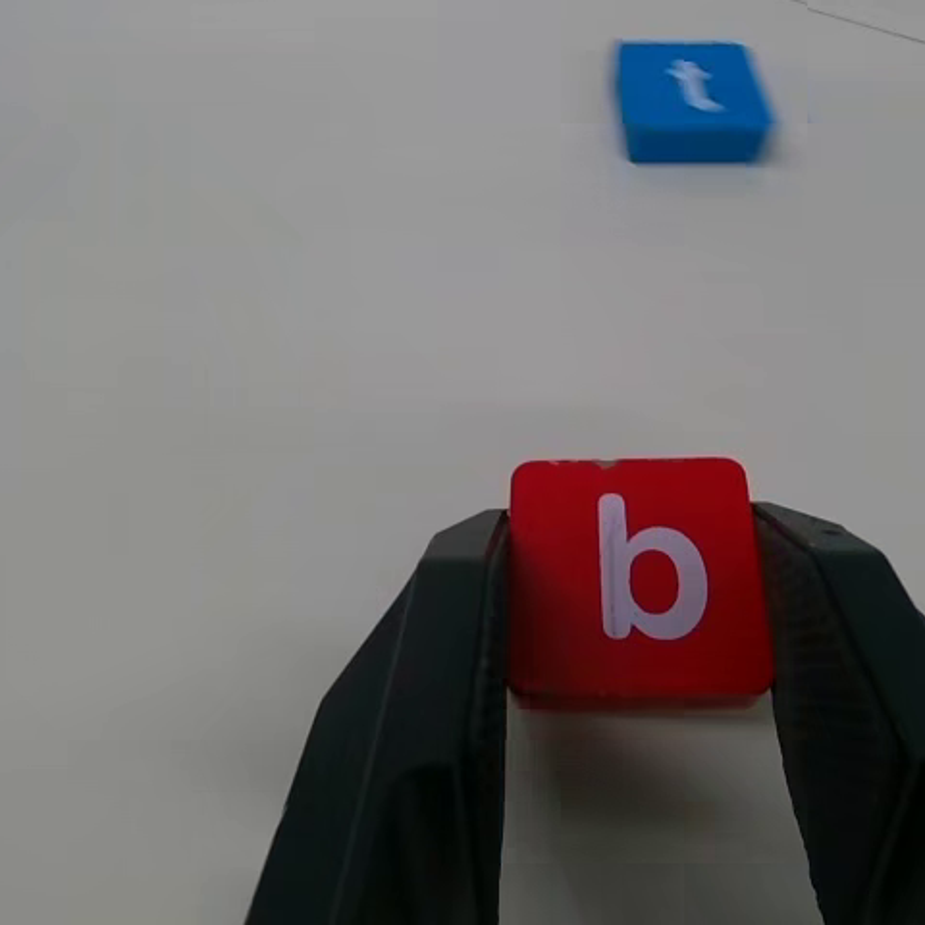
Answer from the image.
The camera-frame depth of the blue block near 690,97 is 6.6 inches.
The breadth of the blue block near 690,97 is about 1.3 inches.
